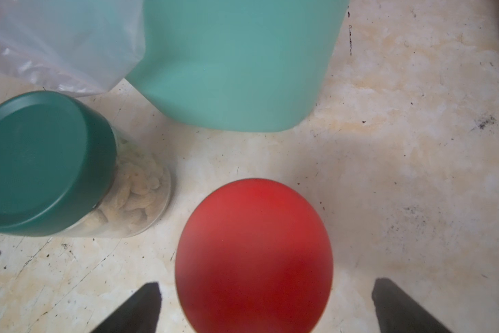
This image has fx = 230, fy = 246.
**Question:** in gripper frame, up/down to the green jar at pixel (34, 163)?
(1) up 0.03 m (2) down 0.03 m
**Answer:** (1) up 0.03 m

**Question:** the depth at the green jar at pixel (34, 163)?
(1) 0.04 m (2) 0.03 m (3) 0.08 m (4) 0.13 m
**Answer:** (4) 0.13 m

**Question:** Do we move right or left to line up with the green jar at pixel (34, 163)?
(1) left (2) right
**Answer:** (1) left

